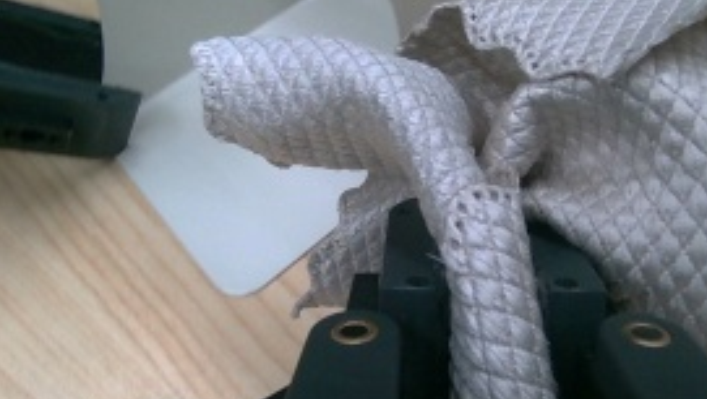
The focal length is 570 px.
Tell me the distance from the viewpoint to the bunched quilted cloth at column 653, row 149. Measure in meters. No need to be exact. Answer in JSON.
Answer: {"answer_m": 0.08}
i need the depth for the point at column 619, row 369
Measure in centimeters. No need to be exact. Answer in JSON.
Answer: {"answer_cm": 6}
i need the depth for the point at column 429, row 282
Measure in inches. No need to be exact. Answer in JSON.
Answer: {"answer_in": 3}
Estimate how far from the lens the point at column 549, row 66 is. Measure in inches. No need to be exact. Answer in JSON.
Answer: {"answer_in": 3}
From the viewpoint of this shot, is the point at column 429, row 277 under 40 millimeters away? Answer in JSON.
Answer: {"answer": false}
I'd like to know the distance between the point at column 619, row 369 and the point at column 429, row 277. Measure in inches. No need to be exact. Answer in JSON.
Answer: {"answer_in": 1}
